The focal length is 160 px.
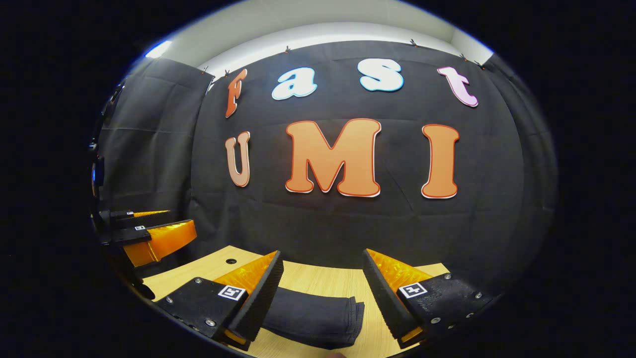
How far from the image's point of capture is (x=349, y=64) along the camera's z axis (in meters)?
0.494

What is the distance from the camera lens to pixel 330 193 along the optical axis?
570mm

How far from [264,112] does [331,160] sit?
1.340 ft

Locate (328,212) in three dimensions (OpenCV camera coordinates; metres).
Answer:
(0.035, 0.122, 0.584)

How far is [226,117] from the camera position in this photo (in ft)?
2.314

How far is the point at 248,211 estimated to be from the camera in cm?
70.4

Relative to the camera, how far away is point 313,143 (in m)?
0.561

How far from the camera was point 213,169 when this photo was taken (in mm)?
723

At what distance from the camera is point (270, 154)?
632mm

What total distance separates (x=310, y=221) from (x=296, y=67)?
2.637ft

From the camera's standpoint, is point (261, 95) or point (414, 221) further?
point (261, 95)

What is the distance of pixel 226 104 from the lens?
0.702 m

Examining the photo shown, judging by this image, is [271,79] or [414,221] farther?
[271,79]

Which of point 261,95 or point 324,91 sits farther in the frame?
point 261,95

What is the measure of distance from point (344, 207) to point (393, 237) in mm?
243

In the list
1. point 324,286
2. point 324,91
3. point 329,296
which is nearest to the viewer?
point 329,296

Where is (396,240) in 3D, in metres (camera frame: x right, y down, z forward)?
(0.300, 0.249, 0.530)

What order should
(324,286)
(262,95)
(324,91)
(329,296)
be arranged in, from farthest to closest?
(262,95), (324,91), (324,286), (329,296)

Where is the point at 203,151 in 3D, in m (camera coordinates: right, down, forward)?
(-0.663, -0.209, 0.730)

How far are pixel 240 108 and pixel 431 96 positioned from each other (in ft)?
2.910

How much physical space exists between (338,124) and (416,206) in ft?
1.438

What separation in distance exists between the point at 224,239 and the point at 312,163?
0.747m

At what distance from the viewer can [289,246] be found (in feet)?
2.163
